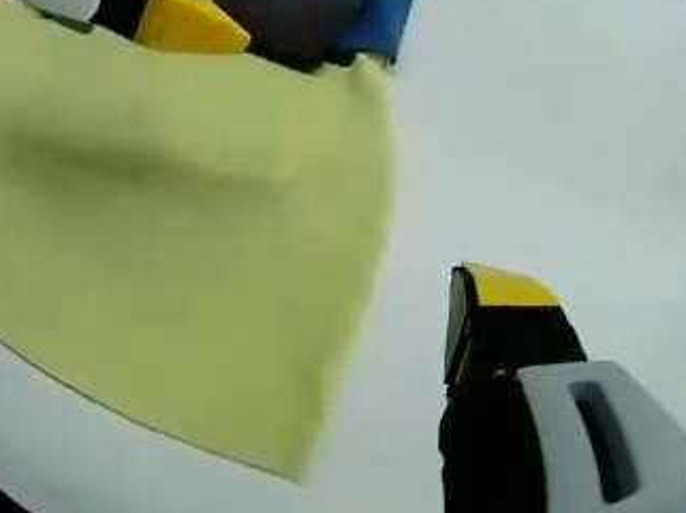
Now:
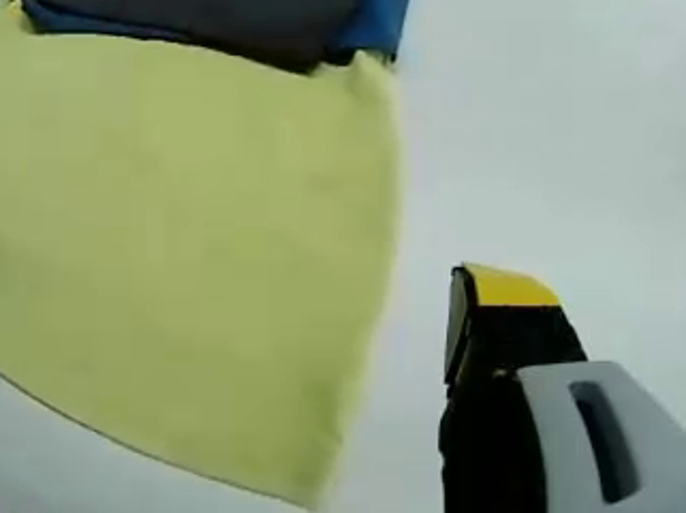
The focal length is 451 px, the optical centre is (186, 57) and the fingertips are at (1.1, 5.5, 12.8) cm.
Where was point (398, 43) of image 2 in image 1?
[399, 46]
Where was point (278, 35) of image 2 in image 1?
[283, 32]
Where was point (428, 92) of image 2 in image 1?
[426, 93]
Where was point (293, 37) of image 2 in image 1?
[298, 35]
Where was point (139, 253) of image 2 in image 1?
[142, 241]
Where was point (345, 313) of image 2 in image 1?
[332, 303]
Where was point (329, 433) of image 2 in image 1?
[313, 412]
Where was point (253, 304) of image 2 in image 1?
[248, 292]
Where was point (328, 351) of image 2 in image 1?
[314, 338]
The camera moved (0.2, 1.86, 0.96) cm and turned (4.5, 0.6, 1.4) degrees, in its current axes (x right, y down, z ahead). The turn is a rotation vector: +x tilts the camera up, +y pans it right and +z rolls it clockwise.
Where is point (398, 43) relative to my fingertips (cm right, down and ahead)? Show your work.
Match in image 1: (399, 46)
Lens distortion: significant, but it mostly cancels in the depth
Without the rotation = (399, 46) rotated by (-4.5, -0.6, -1.4) degrees = (394, 76)
Parallax in y = 76 - 43 = 33 px
Pixels from centre = 76 - 57 = 19 px
Depth = (focal length * move down - pixels from centre * move ahead) / parallax = (451 * 1.86 - 19 * 0.96) / 33 = (838.86 - 18.24) / 33 = 820.62 / 33 = 24.9 cm
Right of the camera ≈ 12.7 cm
Down from the camera ≈ -0.8 cm
Offset = (right, down, depth) - fingertips = (12.7, -0.8, 24.9) - (1.1, 5.5, 12.8) = (11.6, -6.3, 12.1) cm
Between the fingers? no
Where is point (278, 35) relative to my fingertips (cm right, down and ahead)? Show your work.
Match in image 1: (283, 32)
Lens distortion: small
Without the rotation = (283, 32) rotated by (-4.5, -0.6, -1.4) degrees = (278, 65)
Parallax in y = 65 - 35 = 30 px
Pixels from centre = 65 - 57 = 8 px
Depth = (focal length * move down - pixels from centre * move ahead) / parallax = (451 * 1.86 - 8 * 0.96) / 30 = (838.86 - 7.68) / 30 = 831.18 / 30 = 27.7 cm
Right of the camera ≈ 5.8 cm
Down from the camera ≈ -1.4 cm
Offset = (right, down, depth) - fingertips = (5.8, -1.4, 27.7) - (1.1, 5.5, 12.8) = (4.7, -6.9, 14.9) cm
Between the fingers? no
